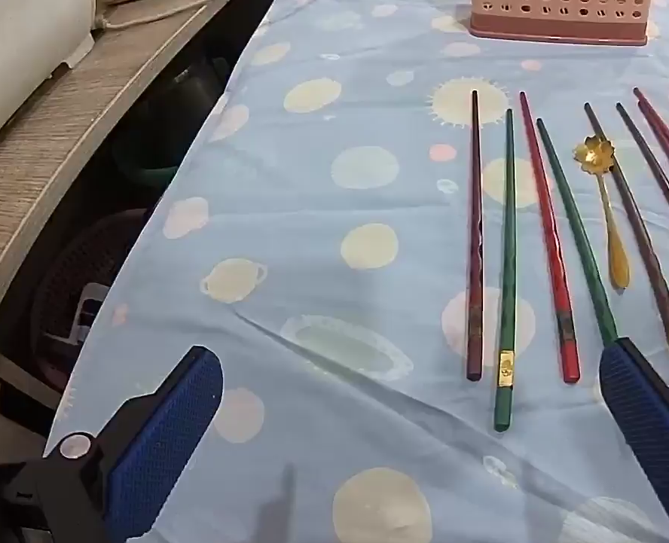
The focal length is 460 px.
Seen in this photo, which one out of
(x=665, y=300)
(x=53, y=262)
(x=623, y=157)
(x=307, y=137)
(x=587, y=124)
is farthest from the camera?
(x=53, y=262)

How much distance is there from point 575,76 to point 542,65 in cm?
3.3

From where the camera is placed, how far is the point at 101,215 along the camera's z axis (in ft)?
2.27

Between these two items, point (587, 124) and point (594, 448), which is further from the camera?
point (587, 124)

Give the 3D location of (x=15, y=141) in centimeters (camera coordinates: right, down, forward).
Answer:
(-31.9, -11.0, 36.3)

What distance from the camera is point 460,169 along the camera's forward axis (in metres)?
0.30

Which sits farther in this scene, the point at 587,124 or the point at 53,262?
the point at 53,262

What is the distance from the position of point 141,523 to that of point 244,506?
0.15 meters

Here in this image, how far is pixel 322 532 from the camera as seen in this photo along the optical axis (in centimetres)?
19.3

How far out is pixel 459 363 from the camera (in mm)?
225

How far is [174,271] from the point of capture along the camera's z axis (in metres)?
0.31

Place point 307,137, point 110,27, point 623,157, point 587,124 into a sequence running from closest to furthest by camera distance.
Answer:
point 623,157, point 587,124, point 307,137, point 110,27

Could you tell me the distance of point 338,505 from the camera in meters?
0.20

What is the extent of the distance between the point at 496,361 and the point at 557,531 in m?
0.09

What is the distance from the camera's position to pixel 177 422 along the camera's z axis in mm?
97

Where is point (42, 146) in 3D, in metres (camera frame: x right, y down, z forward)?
(-0.263, -0.097, 0.341)

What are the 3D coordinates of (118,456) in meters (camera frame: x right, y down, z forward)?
(-0.041, 0.035, 0.075)

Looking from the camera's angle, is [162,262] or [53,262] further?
[53,262]

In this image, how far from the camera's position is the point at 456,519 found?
0.599 ft

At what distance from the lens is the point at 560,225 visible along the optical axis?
255 millimetres

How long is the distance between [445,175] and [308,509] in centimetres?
22.2

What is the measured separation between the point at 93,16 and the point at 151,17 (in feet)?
0.25

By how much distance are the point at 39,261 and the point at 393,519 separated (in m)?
0.67
